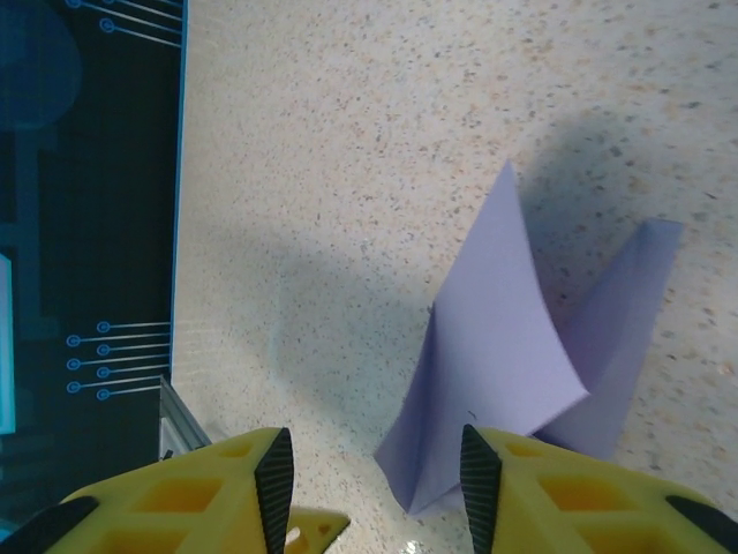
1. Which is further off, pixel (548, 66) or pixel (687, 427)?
pixel (548, 66)
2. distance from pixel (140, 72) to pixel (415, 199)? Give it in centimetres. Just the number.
57.2
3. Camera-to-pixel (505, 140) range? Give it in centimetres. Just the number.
21.8
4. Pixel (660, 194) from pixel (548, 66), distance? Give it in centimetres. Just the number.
7.8
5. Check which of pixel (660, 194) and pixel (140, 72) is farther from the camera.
pixel (140, 72)
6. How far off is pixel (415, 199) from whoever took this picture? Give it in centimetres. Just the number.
26.8
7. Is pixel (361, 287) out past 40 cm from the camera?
no
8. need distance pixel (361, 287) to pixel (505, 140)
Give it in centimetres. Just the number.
13.8
